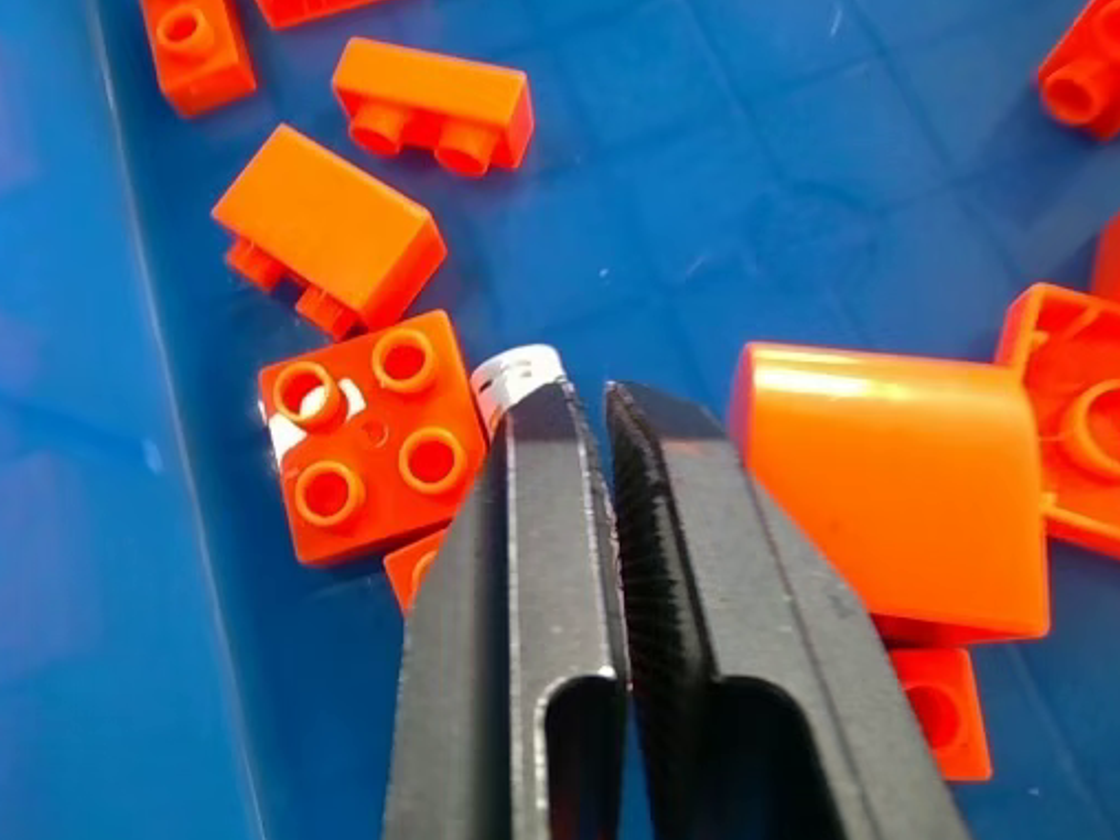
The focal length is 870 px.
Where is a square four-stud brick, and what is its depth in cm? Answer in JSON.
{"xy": [369, 448], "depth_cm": 13.0}
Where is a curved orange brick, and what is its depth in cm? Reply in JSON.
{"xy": [894, 486], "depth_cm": 10.0}
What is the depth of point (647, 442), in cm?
8.3
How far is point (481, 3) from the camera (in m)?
0.165
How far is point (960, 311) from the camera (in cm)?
13.3
